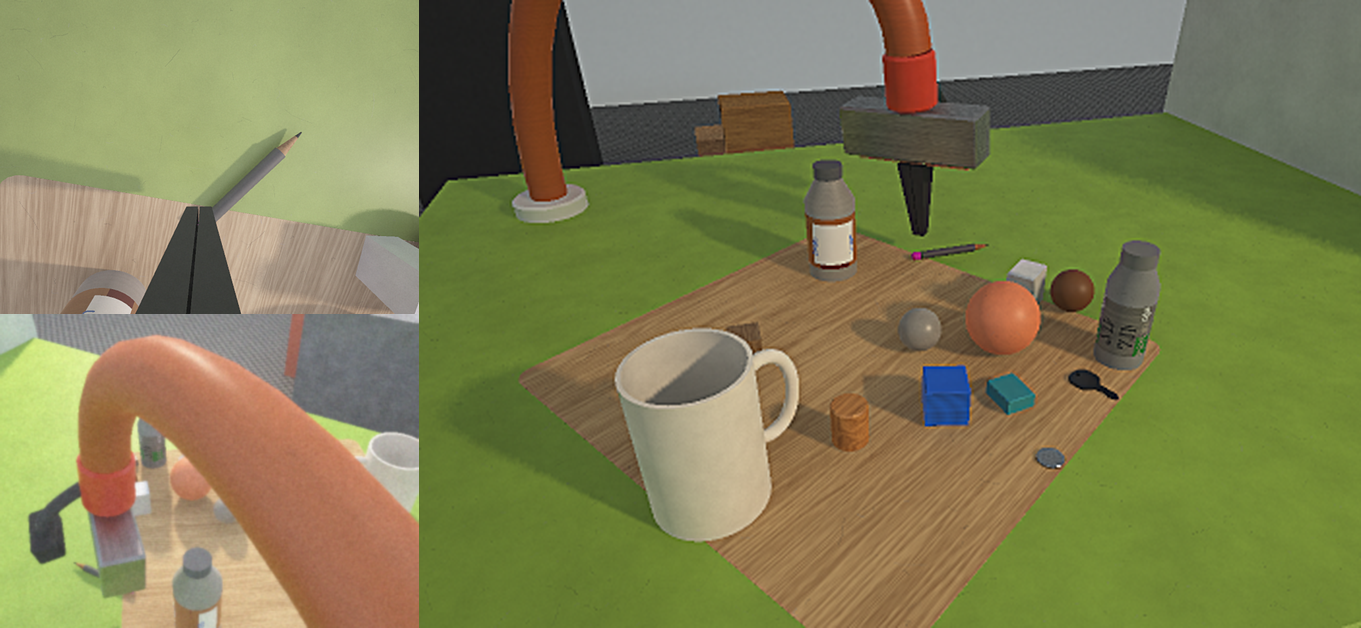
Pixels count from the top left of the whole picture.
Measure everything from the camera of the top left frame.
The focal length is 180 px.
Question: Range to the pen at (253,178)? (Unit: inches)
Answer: ~4.7 in

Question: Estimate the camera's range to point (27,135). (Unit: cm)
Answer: ~11.5 cm

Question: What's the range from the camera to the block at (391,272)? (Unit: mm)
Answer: ~125 mm

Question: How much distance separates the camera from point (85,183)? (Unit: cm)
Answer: ~12.3 cm

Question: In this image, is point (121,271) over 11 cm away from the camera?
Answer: yes

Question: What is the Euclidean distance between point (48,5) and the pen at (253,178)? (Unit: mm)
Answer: ~157 mm

